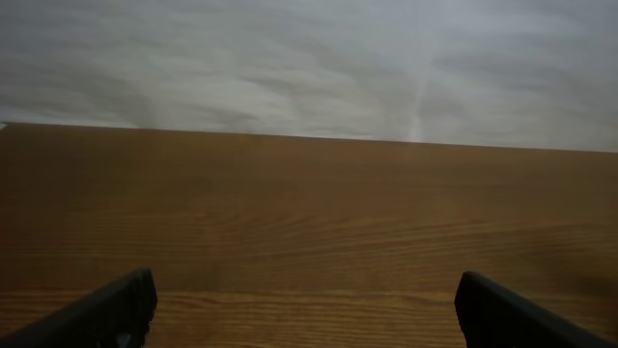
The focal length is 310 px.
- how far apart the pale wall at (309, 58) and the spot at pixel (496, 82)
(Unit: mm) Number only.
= 372
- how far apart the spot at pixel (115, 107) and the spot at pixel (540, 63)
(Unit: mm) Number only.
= 826
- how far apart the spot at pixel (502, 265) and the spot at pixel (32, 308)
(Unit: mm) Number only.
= 480
